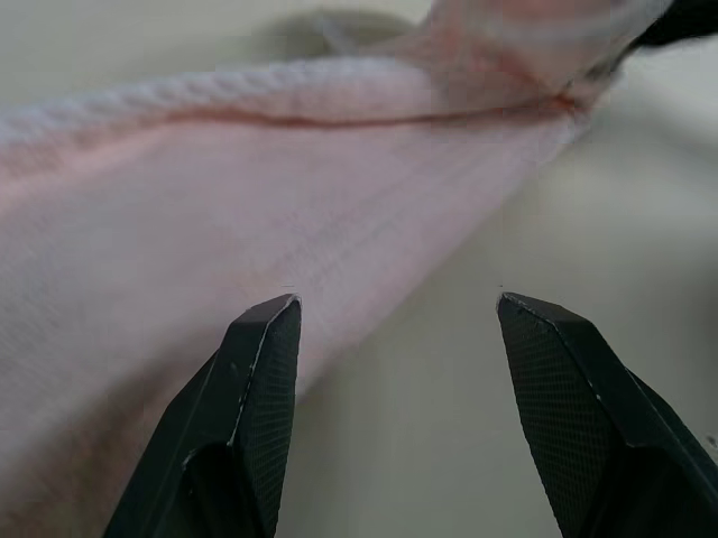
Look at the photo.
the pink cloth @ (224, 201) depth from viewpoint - 146mm
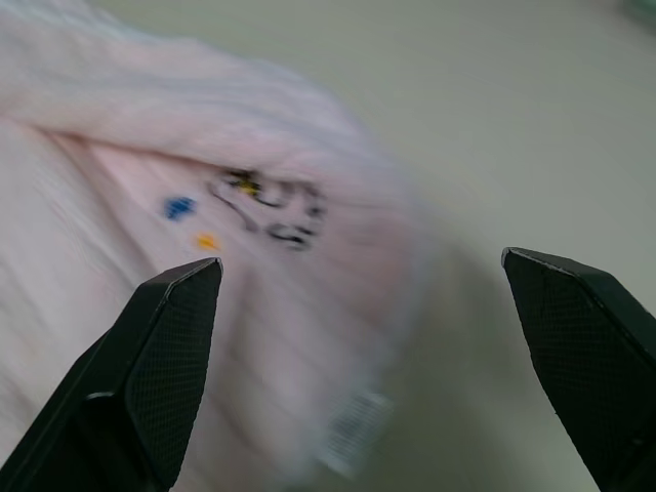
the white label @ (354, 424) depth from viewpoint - 106mm
